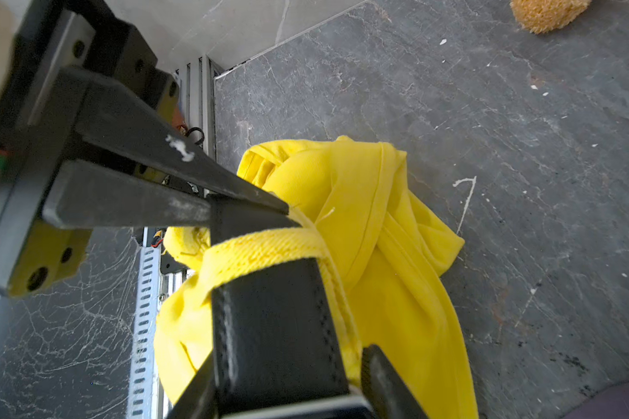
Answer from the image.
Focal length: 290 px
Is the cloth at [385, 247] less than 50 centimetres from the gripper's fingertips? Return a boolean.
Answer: True
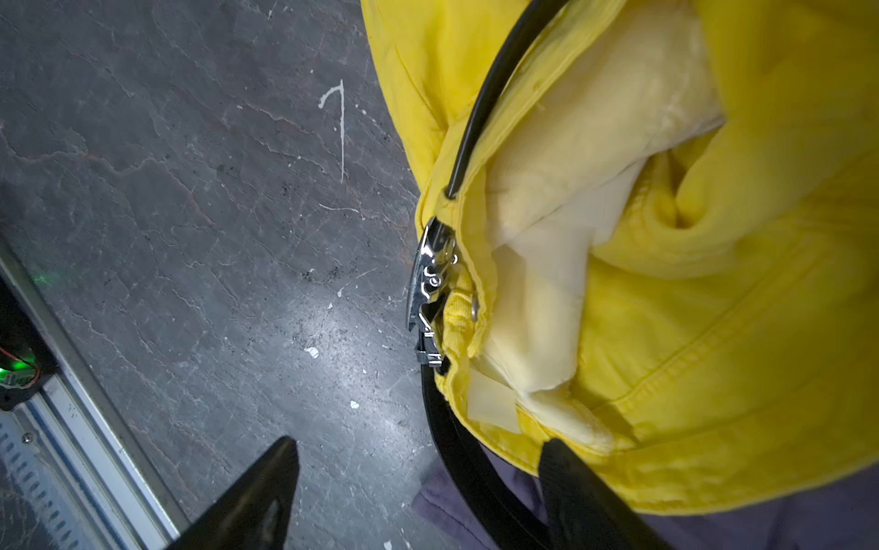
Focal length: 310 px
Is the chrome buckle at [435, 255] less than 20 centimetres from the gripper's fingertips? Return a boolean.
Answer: True
